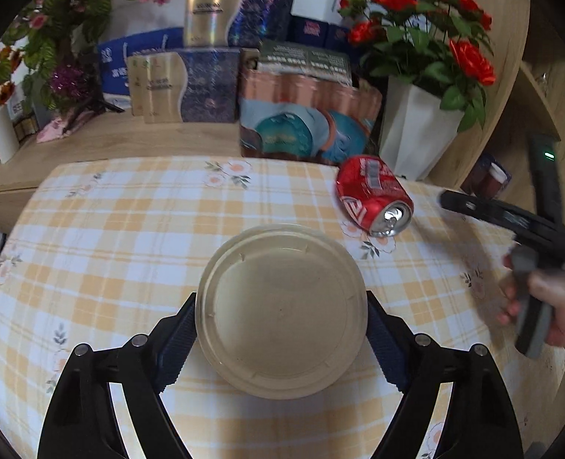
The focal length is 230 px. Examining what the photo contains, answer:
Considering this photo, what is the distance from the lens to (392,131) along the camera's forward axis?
0.365 metres

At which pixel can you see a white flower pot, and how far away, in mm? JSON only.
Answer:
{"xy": [414, 134], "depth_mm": 328}

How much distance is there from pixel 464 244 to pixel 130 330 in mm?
431

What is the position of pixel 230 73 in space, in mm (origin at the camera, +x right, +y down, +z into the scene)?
(-97, -295, 351)

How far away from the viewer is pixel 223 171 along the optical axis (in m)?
0.276

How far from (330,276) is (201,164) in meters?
0.233

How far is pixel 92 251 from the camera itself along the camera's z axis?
0.167m

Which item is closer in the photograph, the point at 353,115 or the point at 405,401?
the point at 405,401

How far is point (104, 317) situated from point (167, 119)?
16.84 inches

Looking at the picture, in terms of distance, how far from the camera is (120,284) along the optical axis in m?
0.156

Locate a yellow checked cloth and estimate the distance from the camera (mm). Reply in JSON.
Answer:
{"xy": [115, 245], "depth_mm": 178}

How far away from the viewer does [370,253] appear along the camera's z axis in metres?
0.228

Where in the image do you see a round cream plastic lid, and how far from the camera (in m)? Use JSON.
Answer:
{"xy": [281, 312], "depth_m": 0.113}

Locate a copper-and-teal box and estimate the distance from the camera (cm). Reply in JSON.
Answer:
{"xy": [307, 123], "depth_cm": 29.2}

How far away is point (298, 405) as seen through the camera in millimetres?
124

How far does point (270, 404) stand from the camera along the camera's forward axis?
0.402 feet

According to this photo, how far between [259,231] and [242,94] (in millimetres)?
237

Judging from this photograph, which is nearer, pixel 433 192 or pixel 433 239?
pixel 433 239

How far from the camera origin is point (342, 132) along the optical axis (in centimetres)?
30.1

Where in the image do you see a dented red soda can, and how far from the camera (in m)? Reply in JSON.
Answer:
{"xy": [374, 195], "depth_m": 0.221}

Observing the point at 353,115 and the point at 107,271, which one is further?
the point at 353,115

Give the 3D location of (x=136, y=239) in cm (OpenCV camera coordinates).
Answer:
(-14.1, 0.9, 18.8)
